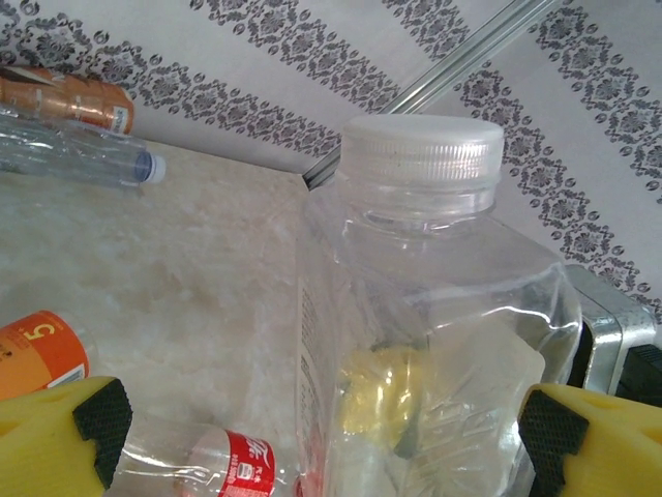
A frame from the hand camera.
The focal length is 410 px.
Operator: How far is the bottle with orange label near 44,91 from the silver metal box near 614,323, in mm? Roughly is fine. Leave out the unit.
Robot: 448
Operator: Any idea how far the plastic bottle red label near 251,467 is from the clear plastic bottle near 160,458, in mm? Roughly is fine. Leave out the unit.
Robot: 67
